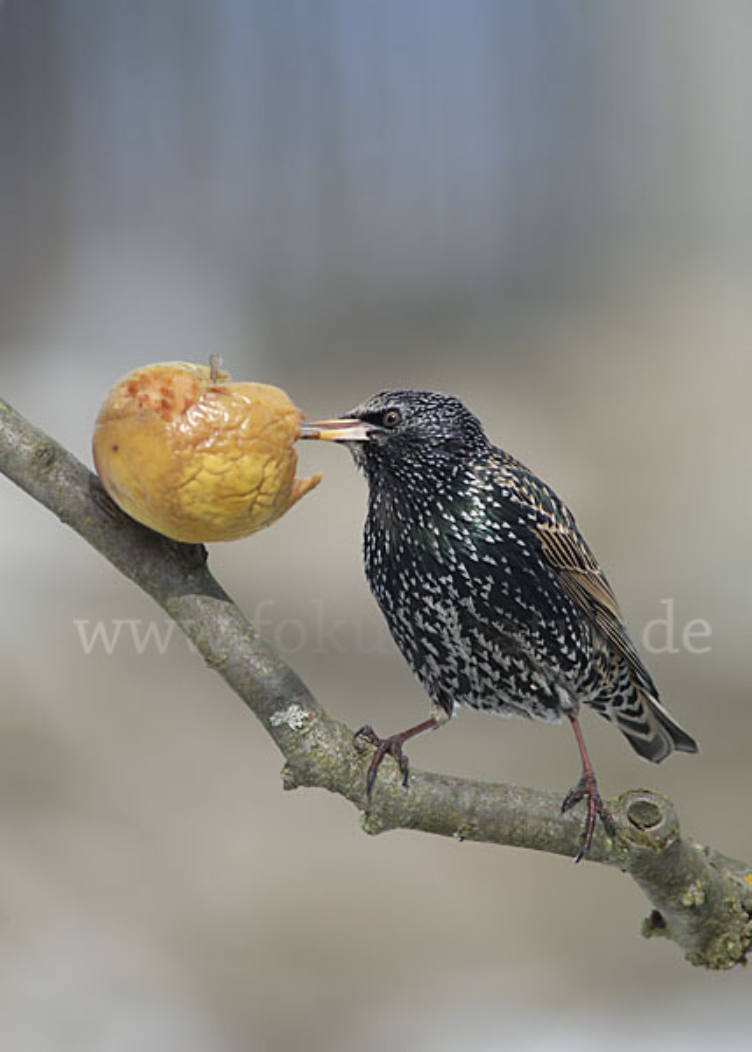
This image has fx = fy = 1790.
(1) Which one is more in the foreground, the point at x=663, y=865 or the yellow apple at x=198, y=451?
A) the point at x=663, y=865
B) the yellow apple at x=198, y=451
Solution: B)
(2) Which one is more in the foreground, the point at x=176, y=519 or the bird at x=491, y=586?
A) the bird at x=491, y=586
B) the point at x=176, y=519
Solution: B)
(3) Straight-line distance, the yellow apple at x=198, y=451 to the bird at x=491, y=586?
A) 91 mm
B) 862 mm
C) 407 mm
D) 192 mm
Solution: D)
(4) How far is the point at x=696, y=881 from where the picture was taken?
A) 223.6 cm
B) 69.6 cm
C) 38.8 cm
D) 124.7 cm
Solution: B)
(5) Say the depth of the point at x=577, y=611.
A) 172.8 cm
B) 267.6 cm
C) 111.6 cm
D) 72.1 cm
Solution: D)
